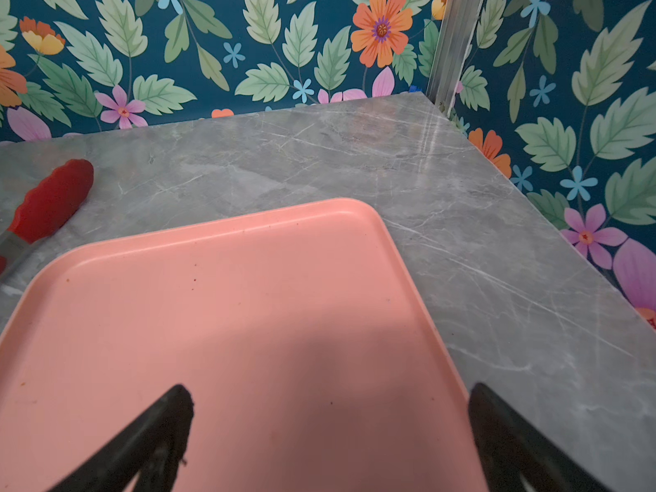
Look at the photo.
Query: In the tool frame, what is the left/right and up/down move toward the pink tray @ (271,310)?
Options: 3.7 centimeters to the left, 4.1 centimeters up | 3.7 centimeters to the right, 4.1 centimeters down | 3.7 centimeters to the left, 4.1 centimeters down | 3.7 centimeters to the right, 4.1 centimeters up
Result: 3.7 centimeters to the left, 4.1 centimeters down
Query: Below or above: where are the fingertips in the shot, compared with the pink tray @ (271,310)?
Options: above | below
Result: below
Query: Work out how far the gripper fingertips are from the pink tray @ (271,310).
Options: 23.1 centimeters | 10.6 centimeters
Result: 10.6 centimeters
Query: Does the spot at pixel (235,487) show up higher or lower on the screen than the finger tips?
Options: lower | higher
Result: lower
